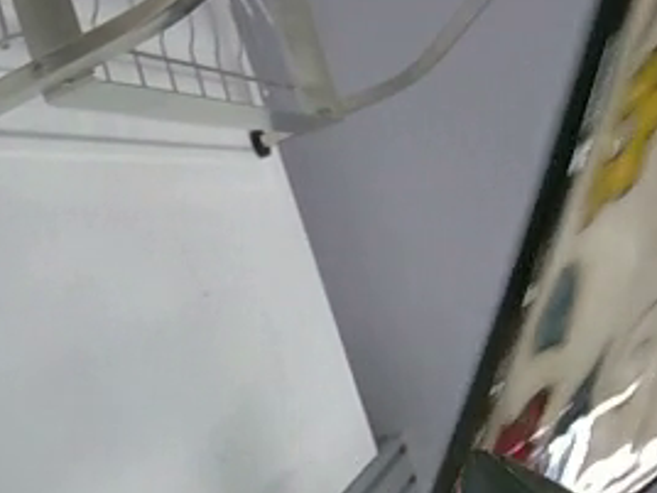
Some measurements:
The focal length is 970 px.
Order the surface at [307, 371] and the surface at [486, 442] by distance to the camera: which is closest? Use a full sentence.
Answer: Between the surface at [307, 371] and the surface at [486, 442], the one more in the foreground is the surface at [486, 442].
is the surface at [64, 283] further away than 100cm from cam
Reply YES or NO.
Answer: NO
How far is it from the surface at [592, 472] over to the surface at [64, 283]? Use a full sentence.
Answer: Between the surface at [592, 472] and the surface at [64, 283], the distance is 31.8cm.
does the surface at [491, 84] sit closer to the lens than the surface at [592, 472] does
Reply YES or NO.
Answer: NO
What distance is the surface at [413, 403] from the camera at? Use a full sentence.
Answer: By my estimate, the surface at [413, 403] is 91.0cm from the camera.
